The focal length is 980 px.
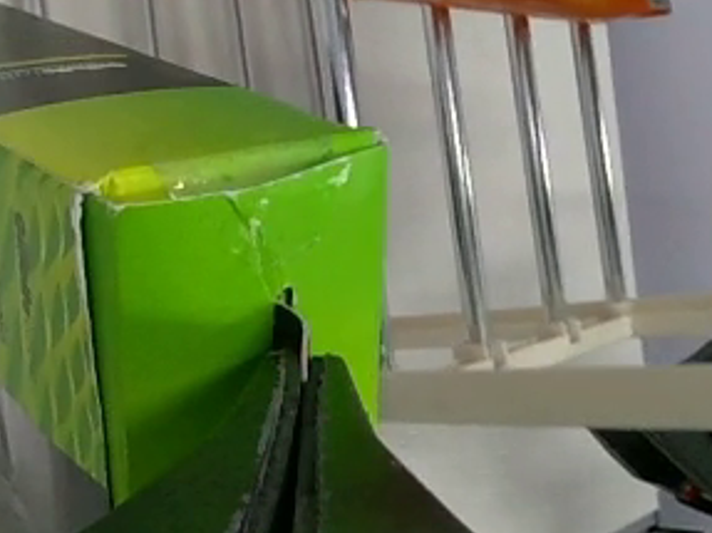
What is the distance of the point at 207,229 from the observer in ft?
0.43

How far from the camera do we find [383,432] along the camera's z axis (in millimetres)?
605

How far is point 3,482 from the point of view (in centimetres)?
17.9

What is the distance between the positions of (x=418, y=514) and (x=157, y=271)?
0.06 metres

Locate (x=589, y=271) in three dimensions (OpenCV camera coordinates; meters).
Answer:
(0.198, 0.004, 0.830)

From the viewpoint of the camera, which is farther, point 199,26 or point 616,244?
point 199,26

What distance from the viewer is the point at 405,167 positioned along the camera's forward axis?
2.131 ft

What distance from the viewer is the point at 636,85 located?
0.95m

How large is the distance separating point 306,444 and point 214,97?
85mm

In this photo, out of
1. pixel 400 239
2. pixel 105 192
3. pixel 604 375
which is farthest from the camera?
pixel 400 239

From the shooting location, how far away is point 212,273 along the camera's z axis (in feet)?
0.44

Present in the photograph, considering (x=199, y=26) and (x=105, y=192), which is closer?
(x=105, y=192)

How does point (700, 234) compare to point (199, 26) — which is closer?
point (199, 26)

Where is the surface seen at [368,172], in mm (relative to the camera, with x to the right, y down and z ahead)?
(2, -15, 151)

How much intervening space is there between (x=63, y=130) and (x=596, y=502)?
72.6 cm

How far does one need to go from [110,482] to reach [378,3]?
21.56 inches

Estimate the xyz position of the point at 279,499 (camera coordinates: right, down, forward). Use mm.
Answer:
(-7, 21, 90)

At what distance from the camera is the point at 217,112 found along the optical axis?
0.16m

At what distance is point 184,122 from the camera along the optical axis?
154 millimetres

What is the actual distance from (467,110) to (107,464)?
60.5cm

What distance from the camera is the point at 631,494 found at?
84.8cm

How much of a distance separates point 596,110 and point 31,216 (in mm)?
349

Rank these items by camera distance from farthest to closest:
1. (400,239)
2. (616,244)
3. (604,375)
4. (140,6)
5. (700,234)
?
(700,234), (400,239), (140,6), (616,244), (604,375)
